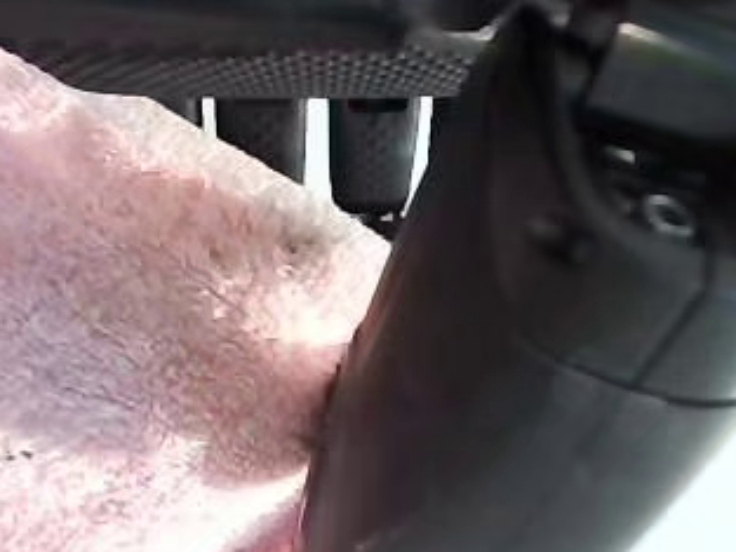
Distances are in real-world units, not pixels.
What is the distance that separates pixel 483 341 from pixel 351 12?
0.090ft

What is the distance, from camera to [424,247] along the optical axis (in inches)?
2.55

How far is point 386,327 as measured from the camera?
0.235 ft

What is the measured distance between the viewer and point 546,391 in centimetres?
5.5

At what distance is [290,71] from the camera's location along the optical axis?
8.3 cm

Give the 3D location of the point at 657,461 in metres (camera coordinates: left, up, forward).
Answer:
(-0.023, -0.015, 0.058)

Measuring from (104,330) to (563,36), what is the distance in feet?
0.207

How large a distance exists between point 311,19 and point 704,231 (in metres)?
0.033

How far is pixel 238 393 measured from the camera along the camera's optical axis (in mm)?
94

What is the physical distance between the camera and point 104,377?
0.286 feet

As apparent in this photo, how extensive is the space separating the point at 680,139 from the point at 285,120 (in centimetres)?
5.9

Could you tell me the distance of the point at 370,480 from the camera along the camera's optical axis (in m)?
0.073

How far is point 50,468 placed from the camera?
0.088 meters

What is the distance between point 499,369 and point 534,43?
0.086 ft

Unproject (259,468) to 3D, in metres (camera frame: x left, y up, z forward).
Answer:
(0.015, -0.027, 0.098)

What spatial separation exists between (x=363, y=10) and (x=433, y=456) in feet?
0.127

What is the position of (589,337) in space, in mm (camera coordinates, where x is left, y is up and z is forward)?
(-16, -4, 52)

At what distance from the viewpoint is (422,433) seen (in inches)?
2.57
